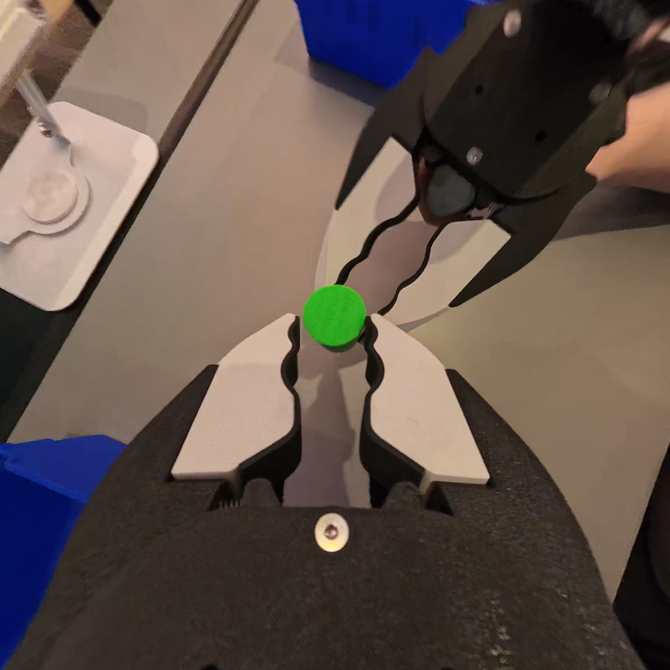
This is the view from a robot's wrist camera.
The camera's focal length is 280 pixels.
Input: What's the camera depth reading for the point at (418, 113)?
Output: 0.12 meters
Input: Where along the depth axis is the point at (539, 94), counting from the camera?
Output: 0.11 meters
Input: Of the two, the point at (607, 327) and the point at (645, 176), which is closest to the camera?
Output: The point at (645, 176)
Input: Report the depth value at the point at (287, 355).
Output: 0.10 meters
